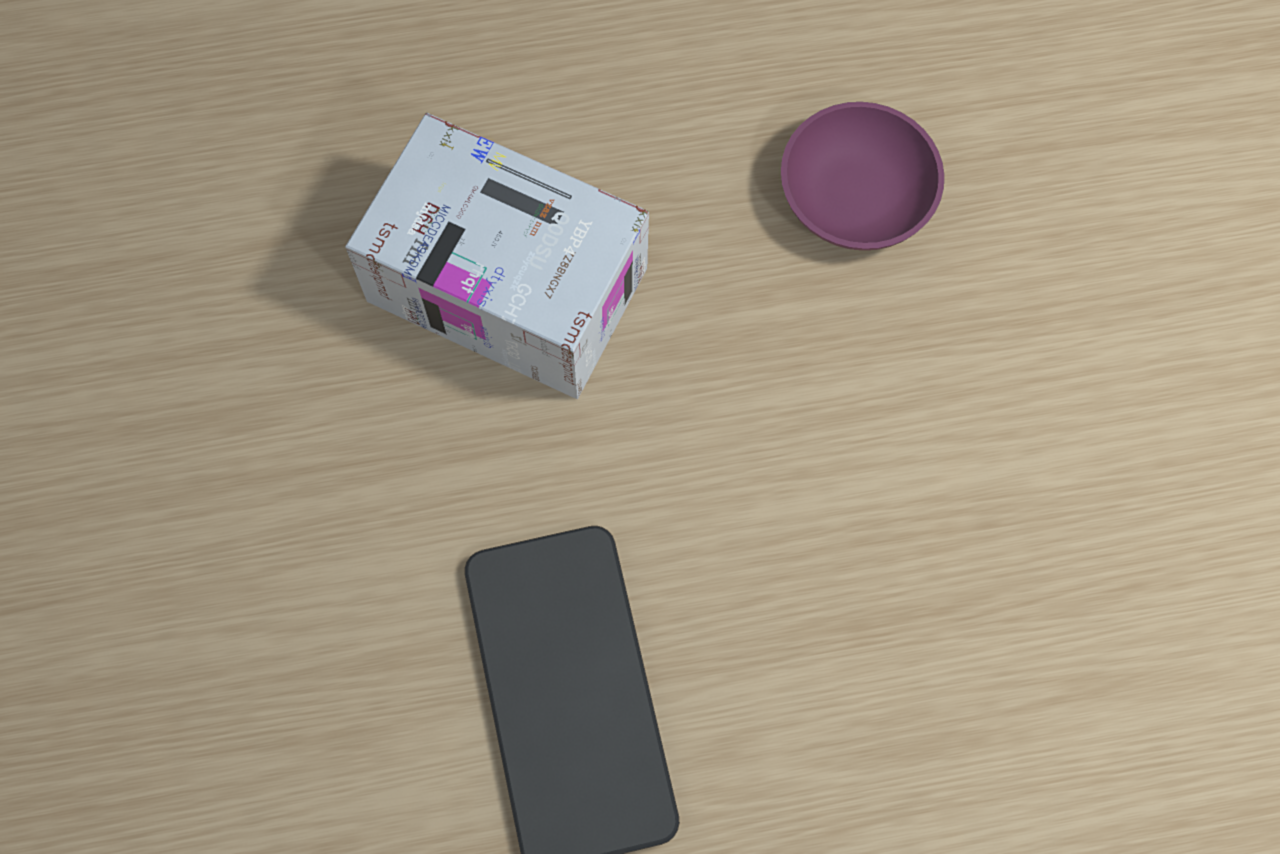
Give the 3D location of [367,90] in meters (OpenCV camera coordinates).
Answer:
(-0.143, -0.177, 0.820)

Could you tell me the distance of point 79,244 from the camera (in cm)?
79.0

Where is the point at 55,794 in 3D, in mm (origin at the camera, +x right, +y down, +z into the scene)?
(-263, 166, 704)

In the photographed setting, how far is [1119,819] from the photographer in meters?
0.705

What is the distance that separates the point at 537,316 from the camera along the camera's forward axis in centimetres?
70.9

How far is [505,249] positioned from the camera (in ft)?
2.360

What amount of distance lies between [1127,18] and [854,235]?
20.2 centimetres

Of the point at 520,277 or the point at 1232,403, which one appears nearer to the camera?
the point at 520,277

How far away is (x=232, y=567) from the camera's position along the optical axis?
73.8cm

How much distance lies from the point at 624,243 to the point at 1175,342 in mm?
283

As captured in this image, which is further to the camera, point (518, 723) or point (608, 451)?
point (608, 451)

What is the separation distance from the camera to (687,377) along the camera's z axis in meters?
0.771

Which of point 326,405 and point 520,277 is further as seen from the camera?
point 326,405

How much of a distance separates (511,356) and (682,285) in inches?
3.83

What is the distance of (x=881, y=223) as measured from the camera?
2.605ft

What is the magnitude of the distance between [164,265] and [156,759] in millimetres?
246

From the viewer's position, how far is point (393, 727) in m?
0.715
